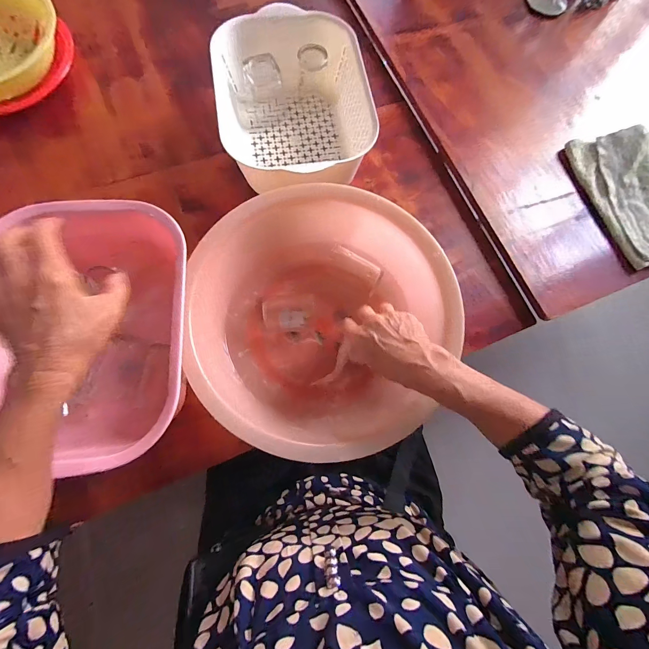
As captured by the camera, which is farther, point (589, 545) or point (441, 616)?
point (589, 545)

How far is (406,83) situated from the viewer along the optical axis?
57.9cm

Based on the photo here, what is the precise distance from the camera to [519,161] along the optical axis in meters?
0.55

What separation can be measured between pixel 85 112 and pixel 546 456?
0.83 m

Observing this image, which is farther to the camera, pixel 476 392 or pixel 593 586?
pixel 476 392

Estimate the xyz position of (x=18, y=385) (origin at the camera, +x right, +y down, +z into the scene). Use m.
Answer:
(-0.240, 0.048, 0.247)

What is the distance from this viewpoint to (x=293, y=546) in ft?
1.00

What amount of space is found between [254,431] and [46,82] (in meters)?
0.72

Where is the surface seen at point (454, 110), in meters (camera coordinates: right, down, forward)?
(0.234, -0.385, 0.569)

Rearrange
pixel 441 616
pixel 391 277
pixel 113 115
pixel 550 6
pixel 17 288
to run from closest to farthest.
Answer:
pixel 441 616 → pixel 17 288 → pixel 391 277 → pixel 113 115 → pixel 550 6

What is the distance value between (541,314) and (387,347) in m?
0.31

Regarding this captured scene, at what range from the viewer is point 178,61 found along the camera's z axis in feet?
1.91

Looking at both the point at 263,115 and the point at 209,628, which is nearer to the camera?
the point at 209,628

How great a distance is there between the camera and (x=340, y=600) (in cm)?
22.6

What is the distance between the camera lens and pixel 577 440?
272 millimetres

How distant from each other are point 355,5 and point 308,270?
22.34 inches

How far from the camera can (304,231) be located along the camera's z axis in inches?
17.37

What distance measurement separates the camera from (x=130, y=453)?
0.31 m

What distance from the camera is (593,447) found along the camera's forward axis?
0.27 metres

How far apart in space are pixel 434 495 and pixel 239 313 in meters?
0.42

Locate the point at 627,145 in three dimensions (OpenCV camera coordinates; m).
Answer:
(0.506, -0.299, 0.526)

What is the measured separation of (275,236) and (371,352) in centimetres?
21.4

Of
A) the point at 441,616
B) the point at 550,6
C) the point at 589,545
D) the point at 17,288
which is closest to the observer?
the point at 441,616
